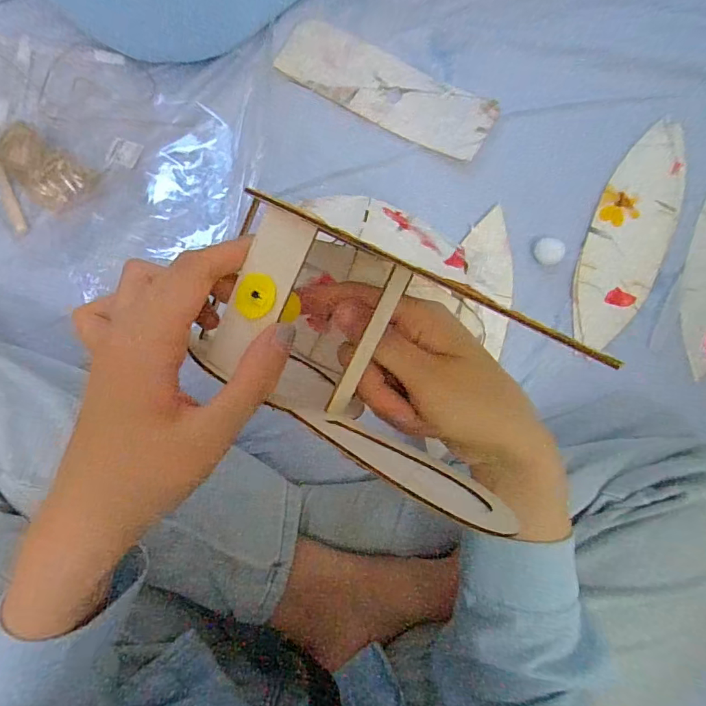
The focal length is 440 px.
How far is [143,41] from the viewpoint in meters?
0.510

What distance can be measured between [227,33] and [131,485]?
1.760 ft

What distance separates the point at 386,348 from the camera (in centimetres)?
24.3

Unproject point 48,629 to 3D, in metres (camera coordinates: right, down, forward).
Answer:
(-0.134, 0.122, 0.195)

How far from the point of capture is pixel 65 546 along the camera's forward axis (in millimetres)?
197

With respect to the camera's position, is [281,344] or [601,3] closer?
[281,344]

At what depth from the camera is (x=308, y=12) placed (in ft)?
1.674

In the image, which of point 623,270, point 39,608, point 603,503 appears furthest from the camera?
point 623,270

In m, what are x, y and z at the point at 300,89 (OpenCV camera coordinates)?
(-0.060, -0.302, 0.510)

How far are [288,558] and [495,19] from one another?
0.632 metres

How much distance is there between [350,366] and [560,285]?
13.68 inches

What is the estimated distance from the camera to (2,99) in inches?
19.35

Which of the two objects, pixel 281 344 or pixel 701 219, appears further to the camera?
pixel 701 219

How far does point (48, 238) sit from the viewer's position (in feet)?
1.577

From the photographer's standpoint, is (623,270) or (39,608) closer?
(39,608)

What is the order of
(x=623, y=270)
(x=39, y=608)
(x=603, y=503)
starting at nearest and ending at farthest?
(x=39, y=608) < (x=603, y=503) < (x=623, y=270)

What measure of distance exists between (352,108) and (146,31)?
25.2 cm

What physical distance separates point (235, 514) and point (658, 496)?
341 mm

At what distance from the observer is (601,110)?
1.654ft

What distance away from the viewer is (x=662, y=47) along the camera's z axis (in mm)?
513

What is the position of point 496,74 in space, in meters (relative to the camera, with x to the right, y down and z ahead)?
(0.168, -0.328, 0.526)

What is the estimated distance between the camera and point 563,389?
0.473 m

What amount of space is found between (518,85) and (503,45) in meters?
0.053
